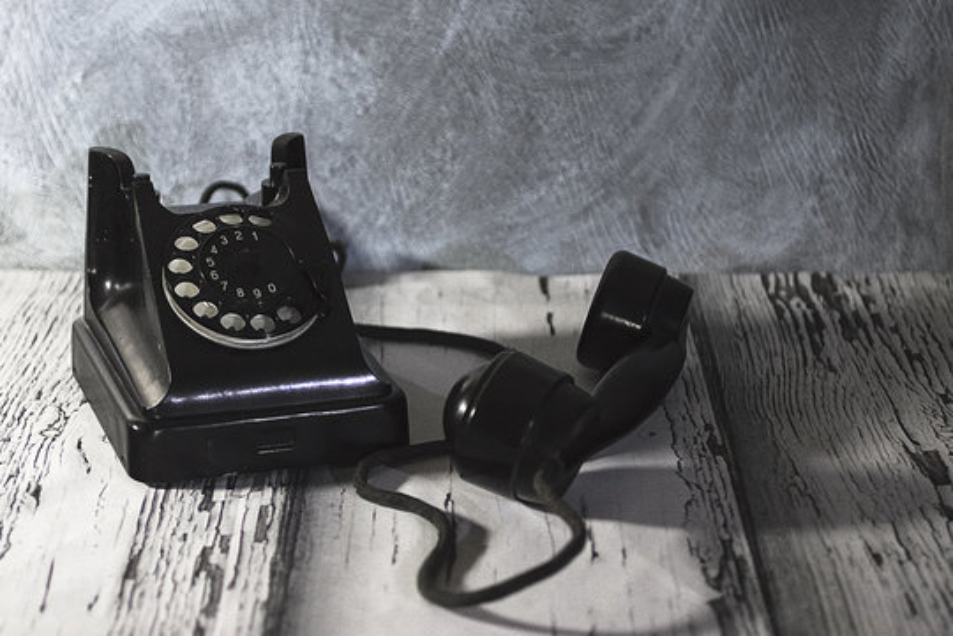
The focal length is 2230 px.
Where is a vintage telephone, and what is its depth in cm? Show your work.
Pixel: (306, 373)
Opposite edges: (89, 299), (634, 426)
Size in pixels = √((634 − 89)² + (426 − 299)²) = 560 px
True size ≈ 27.6 cm
Distance = focal length × true size / size in pixels = 2230 × 27.6 / 560 = 109.9 cm
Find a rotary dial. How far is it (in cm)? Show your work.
Pixel: (239, 280)
Opposite edges: (175, 235), (306, 327)
Size in pixels = √((306 − 175)² + (327 − 235)²) = 160 px
True size ≈ 8.0 cm
Distance = focal length × true size / size in pixels = 2230 × 8.0 / 160 = 111.5 cm
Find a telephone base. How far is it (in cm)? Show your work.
Pixel: (232, 430)
Opposite edges: (94, 412), (405, 444)
Size in pixels = √((405 − 94)² + (444 − 412)²) = 313 px
True size ≈ 15.1 cm
Distance = focal length × true size / size in pixels = 2230 × 15.1 / 313 = 107.6 cm
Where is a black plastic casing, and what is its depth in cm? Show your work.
Pixel: (200, 375)
Opposite edges: (87, 230), (355, 460)
Size in pixels = √((355 − 87)² + (460 − 230)²) = 353 px
True size ≈ 17.3 cm
Distance = focal length × true size / size in pixels = 2230 × 17.3 / 353 = 109.3 cm
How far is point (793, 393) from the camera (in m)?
1.21
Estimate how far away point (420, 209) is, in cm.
135.2
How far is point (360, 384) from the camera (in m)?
1.09
